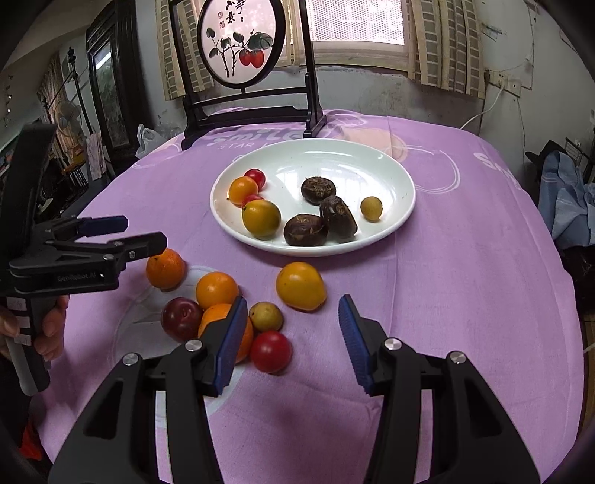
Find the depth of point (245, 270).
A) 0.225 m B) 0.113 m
A
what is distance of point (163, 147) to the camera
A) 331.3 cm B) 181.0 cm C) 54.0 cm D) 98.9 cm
C
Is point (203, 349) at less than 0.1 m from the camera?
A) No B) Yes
B
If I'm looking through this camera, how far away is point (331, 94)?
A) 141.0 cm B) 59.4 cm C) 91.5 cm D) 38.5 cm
C
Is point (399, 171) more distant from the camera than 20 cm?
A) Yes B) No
A
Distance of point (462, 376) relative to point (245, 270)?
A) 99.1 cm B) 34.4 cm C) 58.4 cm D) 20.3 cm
D
